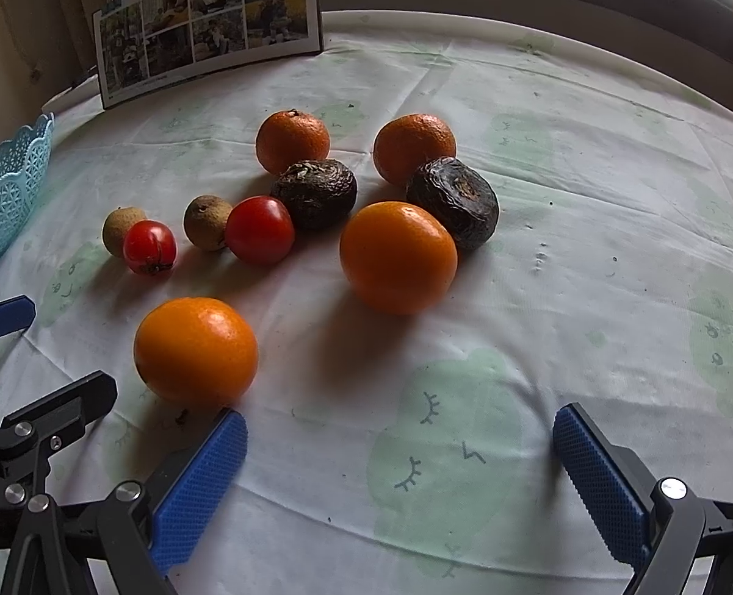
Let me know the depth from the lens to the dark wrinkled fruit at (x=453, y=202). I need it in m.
0.131 m

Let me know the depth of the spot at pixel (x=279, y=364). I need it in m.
0.128 m

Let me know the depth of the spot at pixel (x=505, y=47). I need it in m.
0.317 m

